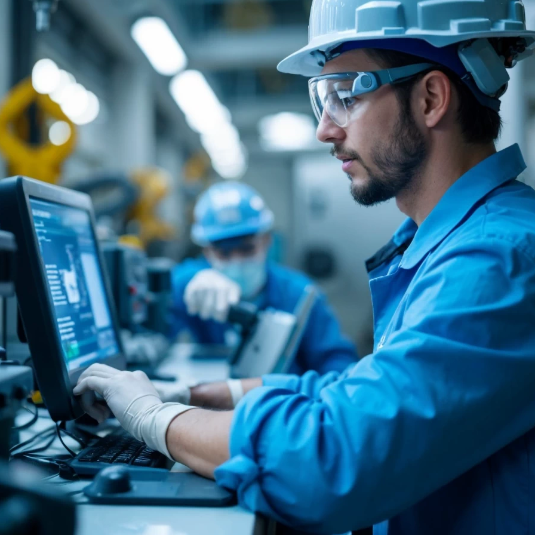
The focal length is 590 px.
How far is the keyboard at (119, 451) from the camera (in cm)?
94.5
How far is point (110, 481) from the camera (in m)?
0.785
